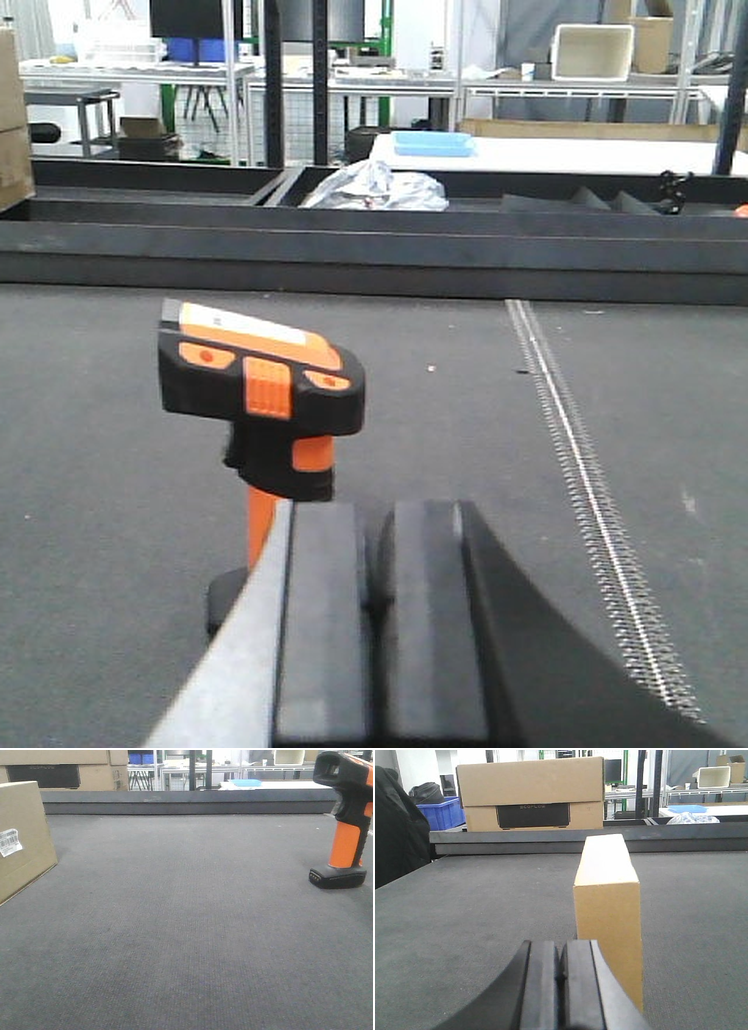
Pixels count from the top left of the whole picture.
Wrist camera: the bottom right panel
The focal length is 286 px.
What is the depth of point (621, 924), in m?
0.221
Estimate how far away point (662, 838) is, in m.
0.897
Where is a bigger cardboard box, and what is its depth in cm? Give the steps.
Position in the image: (530, 794)
Edges: (460, 796), (603, 793)
Size in the image = sqrt((603 - 460)**2 + (796 - 793)**2) = 143 px
Actual size ~ 47.4 cm
Distance = focal length * actual size / size in the image = 286 * 47.4 / 143 = 94.8 cm
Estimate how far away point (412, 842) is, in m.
1.161
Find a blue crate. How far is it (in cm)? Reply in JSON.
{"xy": [438, 813], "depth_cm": 164.3}
